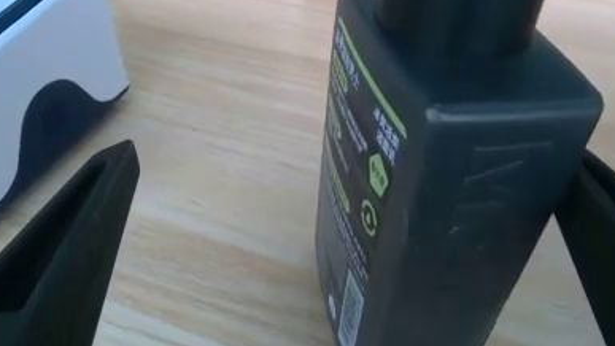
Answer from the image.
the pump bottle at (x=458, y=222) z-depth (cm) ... 10
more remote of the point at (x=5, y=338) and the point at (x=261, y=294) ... point at (x=261, y=294)
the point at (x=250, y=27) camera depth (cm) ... 31
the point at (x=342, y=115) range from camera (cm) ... 12
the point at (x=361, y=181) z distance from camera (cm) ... 11
